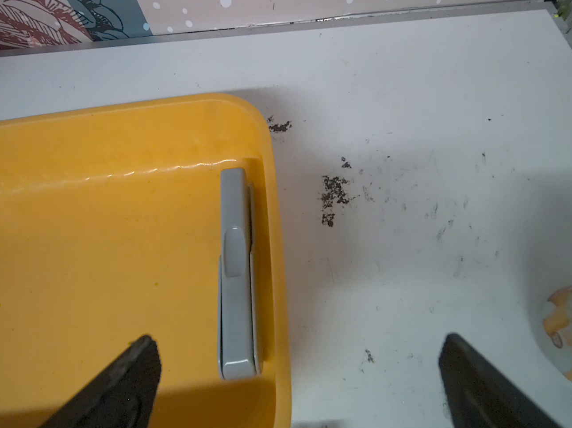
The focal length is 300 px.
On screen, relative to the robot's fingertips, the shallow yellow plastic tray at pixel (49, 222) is higher.
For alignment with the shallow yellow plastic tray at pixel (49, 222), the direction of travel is left.
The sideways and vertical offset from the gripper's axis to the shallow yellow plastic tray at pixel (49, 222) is 232 millimetres left and 67 millimetres down.
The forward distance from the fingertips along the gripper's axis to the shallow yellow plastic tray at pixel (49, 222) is 164 millimetres.
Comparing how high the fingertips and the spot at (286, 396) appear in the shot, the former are higher.
